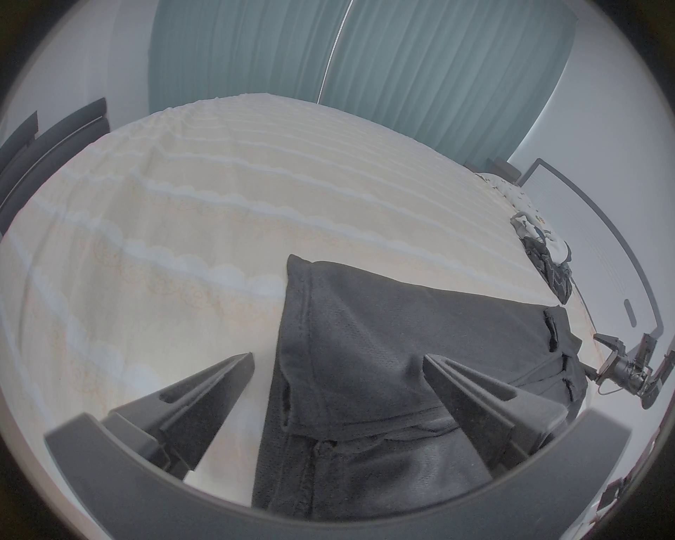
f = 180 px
Camera-to-spot at pixel (278, 285) range? I need it in mm. Use a full sentence. -> Looking through the camera, the spot at pixel (278, 285) is about 119 mm away.
camera to the spot at pixel (393, 279) distance pls
I need it in mm. Use a full sentence. -> In camera coordinates, the spot at pixel (393, 279) has a depth of 151 mm.
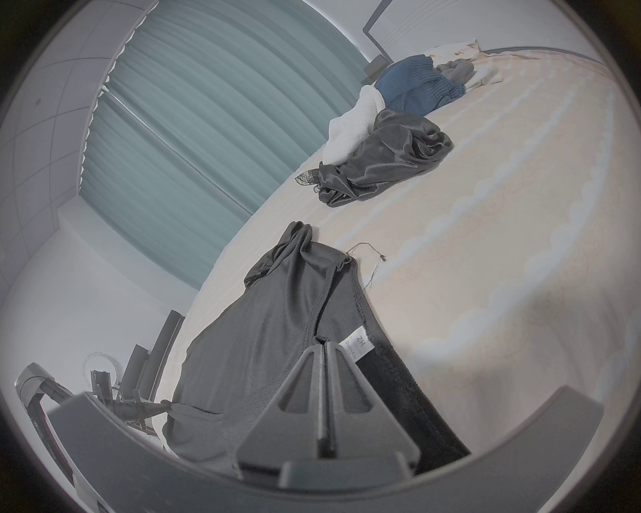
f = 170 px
Camera-to-spot at pixel (427, 298) range? I need it in mm. Use a full sentence. -> Looking through the camera, the spot at pixel (427, 298) is about 103 mm away.
camera to the spot at pixel (301, 375) distance pls
I need it in mm. Use a full sentence. -> In camera coordinates, the spot at pixel (301, 375) has a depth of 65 mm.
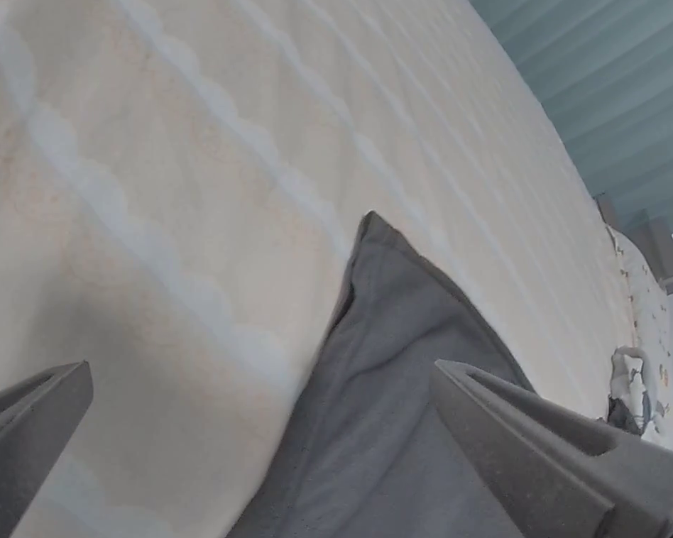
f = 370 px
Camera-to-spot at pixel (103, 429) range? I need it in mm. Use a full sentence. -> Looking through the camera, the spot at pixel (103, 429) is about 100 mm away.
camera to the spot at pixel (82, 60) distance pls
I need it in mm. Use a full sentence. -> In camera coordinates, the spot at pixel (82, 60) has a depth of 110 mm.
